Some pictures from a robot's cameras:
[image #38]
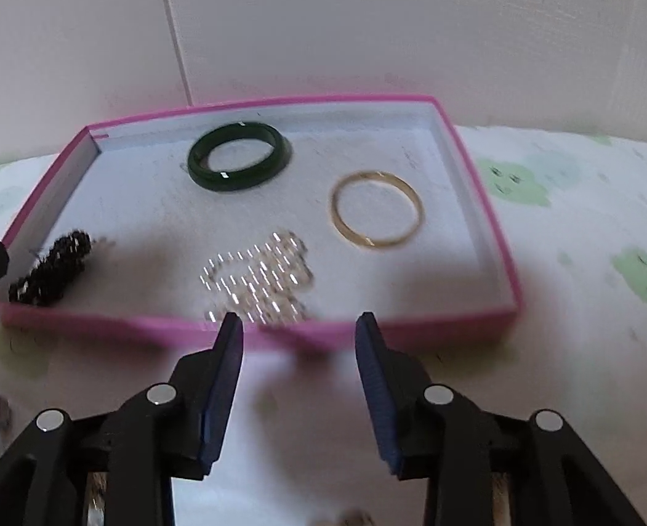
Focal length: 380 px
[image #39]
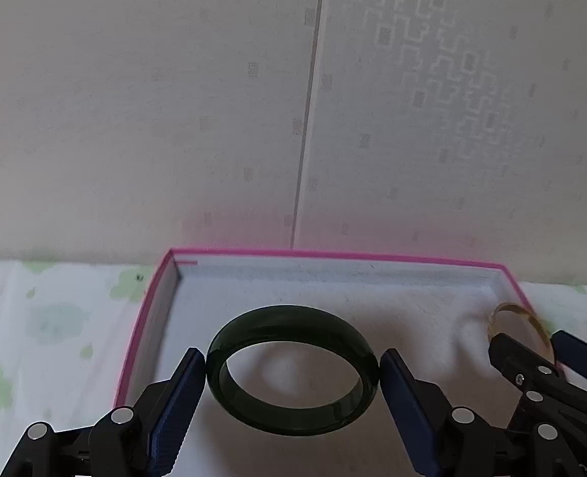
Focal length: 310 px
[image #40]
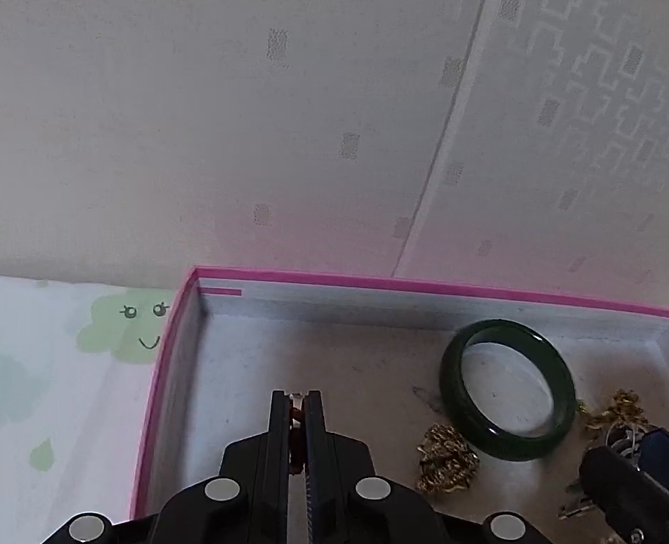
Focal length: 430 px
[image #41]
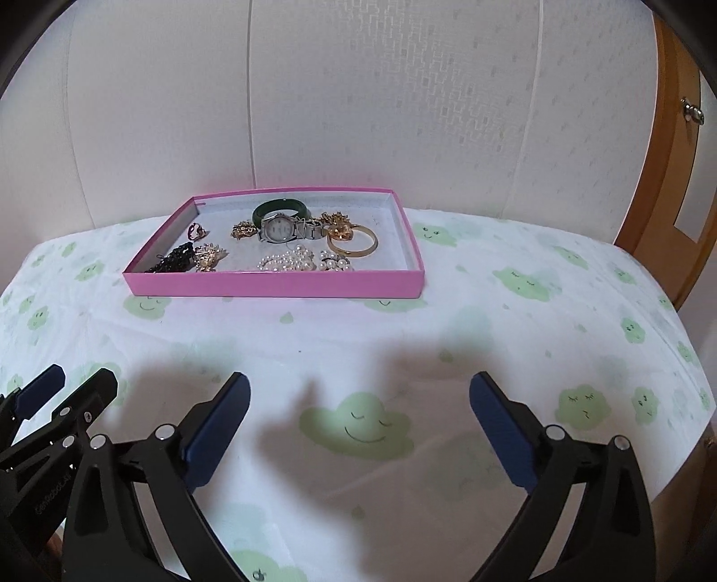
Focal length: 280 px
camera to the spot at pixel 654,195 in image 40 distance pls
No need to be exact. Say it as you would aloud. Seven inches.
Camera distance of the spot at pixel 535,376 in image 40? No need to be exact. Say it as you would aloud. Eight inches.
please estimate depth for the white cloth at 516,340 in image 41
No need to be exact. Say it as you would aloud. Eight inches.
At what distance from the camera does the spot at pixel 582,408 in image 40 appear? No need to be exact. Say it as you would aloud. Seven inches.
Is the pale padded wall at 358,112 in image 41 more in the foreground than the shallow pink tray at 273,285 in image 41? No.
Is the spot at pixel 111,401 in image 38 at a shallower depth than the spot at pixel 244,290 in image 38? Yes.
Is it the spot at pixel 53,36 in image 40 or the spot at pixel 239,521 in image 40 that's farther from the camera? The spot at pixel 53,36 in image 40.
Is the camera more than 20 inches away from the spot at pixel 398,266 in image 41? No.
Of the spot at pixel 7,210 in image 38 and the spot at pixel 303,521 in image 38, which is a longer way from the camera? The spot at pixel 7,210 in image 38.
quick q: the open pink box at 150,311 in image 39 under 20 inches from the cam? Yes.
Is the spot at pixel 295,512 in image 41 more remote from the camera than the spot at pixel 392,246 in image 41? No.
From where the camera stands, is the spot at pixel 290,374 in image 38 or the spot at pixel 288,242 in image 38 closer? The spot at pixel 290,374 in image 38.
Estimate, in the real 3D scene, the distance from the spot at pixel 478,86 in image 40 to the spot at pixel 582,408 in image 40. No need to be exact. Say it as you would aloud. Six inches.
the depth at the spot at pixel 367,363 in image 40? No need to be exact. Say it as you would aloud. Seven inches.
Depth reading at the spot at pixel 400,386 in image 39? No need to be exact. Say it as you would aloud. Three inches.
